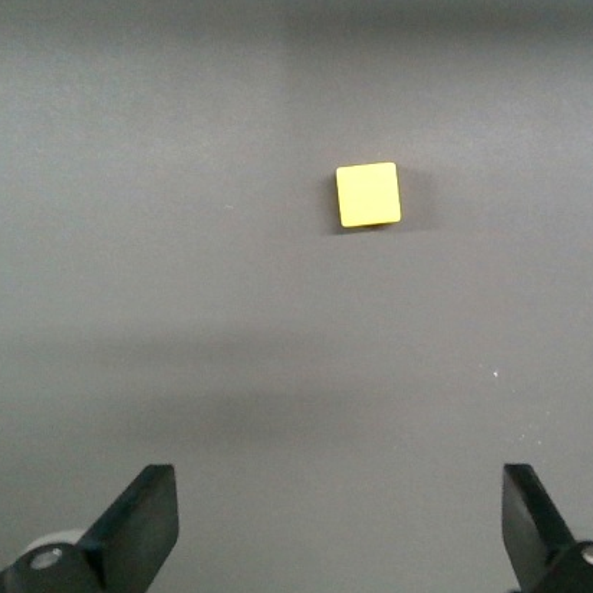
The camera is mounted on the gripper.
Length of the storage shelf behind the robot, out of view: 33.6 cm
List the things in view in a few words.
Yellow block, two black gripper fingers, grey surface

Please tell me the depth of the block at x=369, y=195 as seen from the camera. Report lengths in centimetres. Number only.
46.0

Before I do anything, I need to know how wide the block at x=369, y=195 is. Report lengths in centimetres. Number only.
5.1

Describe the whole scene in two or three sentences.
A yellow block sits on a plain grey surface, above and to the right of the middle of the view. Two black gripper fingers reach in from the bottom left and bottom right corners. The rest of the surface is mostly bare, with a few tiny pale specks on the right and soft shadows.

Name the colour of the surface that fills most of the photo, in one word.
Grey

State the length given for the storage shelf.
The storage shelf is 33.6 cm long.

